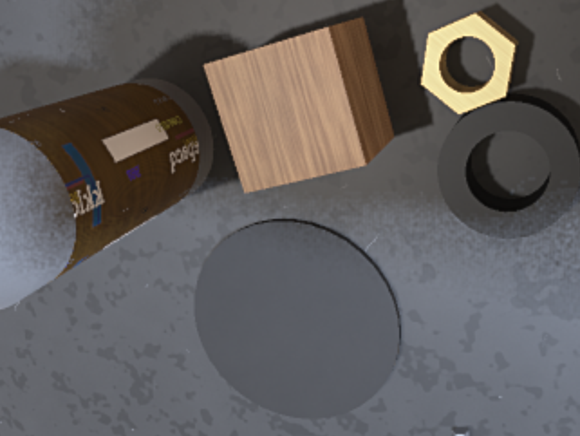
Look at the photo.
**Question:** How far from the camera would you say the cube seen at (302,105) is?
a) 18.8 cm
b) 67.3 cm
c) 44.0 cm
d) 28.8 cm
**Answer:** d

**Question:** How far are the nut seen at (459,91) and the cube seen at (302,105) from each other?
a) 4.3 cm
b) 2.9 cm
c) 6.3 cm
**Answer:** c

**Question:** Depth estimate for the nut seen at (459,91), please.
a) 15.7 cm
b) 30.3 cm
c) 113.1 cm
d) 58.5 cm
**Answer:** b

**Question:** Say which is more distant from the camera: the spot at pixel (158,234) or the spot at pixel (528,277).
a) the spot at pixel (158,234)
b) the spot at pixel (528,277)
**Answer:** a

